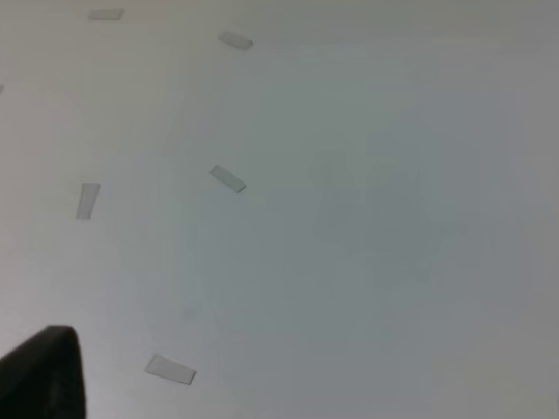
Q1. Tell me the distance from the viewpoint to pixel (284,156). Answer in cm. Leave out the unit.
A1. 45.6

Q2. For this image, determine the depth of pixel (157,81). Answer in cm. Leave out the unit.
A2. 51.7

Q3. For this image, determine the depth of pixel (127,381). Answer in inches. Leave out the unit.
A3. 14.7

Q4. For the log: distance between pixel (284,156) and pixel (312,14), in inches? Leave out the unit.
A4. 6.2

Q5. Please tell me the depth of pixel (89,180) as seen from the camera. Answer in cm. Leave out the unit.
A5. 46.5

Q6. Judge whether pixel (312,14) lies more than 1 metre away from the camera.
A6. no

